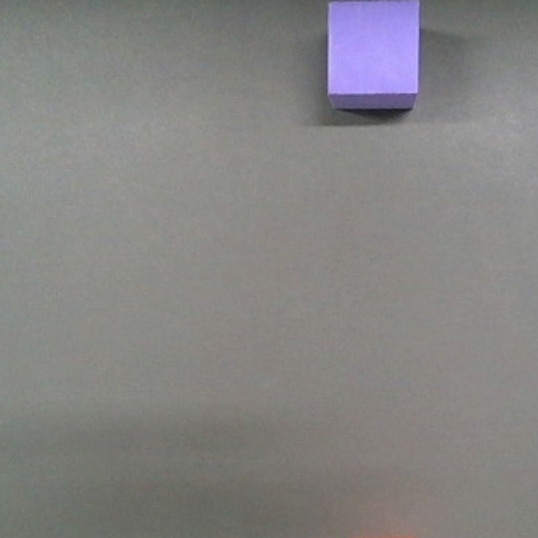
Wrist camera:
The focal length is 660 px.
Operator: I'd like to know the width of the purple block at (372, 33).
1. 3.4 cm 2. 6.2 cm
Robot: 2
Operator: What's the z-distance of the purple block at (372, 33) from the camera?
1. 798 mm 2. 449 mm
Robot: 2
